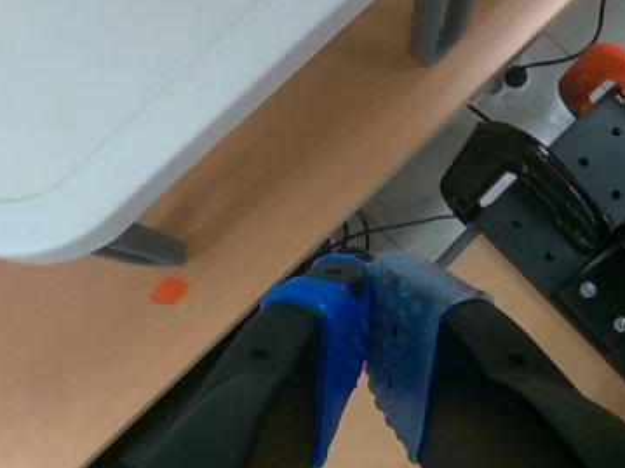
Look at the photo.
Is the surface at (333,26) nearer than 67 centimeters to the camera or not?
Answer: yes
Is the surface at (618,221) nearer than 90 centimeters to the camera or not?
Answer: yes
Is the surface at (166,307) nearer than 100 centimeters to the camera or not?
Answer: yes
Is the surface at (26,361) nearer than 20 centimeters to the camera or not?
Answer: no
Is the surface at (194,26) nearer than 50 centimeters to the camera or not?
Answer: yes
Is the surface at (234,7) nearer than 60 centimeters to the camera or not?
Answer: yes
